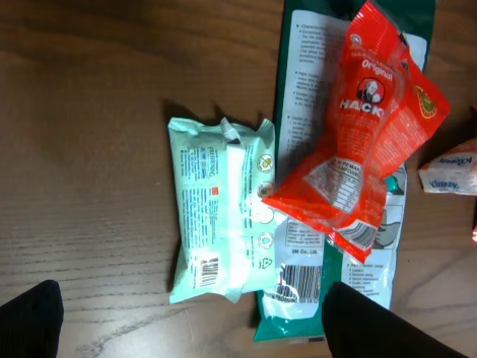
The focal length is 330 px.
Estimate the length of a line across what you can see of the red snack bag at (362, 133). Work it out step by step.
Real size ≈ 14.7 cm
Opposite edges: (311, 226), (408, 52)
Size in pixels = sqrt((408 - 311)^2 + (226 - 52)^2) = 199 px
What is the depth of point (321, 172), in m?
0.222
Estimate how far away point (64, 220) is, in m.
0.223
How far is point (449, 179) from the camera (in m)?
0.281
